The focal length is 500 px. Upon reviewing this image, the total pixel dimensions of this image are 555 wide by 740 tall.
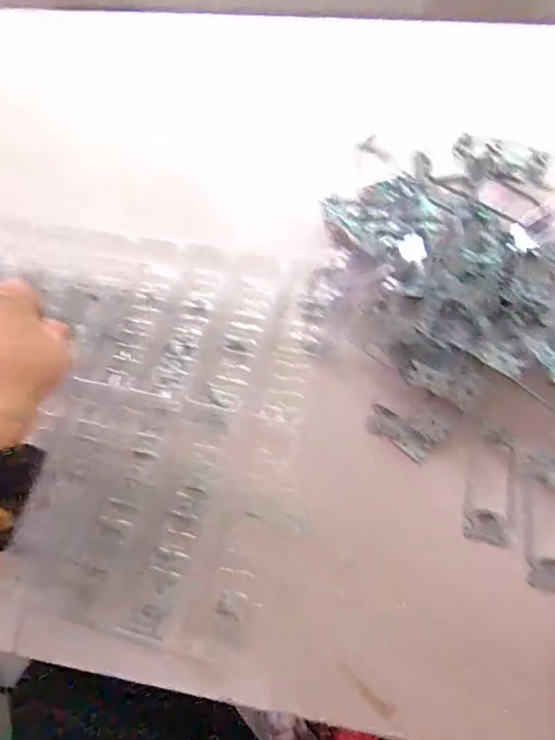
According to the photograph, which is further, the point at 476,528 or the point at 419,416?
the point at 419,416

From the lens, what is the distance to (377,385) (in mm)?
459

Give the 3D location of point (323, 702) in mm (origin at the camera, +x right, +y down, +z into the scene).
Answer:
(33, 236, 354)

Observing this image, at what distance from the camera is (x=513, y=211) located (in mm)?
552

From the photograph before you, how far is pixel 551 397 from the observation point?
42.4 centimetres

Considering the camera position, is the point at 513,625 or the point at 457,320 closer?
the point at 513,625

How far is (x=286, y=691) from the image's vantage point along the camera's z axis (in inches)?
14.06

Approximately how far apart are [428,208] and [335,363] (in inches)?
8.56

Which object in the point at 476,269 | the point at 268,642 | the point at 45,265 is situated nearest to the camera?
the point at 268,642

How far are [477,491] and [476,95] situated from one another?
642 millimetres

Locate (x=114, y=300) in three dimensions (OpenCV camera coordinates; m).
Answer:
(-0.163, -0.070, 0.500)

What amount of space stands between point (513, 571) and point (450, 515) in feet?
0.192

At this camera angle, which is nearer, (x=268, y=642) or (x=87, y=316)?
(x=268, y=642)

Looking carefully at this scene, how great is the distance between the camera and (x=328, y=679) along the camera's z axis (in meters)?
0.361

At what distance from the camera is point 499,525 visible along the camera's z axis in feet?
1.309

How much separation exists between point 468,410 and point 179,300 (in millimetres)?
284

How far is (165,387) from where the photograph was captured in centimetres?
43.8

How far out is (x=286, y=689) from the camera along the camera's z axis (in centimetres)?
35.8

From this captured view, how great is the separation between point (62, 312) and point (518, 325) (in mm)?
422

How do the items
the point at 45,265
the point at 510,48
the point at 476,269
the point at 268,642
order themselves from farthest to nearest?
the point at 510,48, the point at 45,265, the point at 476,269, the point at 268,642

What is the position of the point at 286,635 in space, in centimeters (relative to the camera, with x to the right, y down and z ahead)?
(0.6, 19.7, 37.1)

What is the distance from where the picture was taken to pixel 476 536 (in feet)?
1.314

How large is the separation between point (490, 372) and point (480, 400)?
26 mm
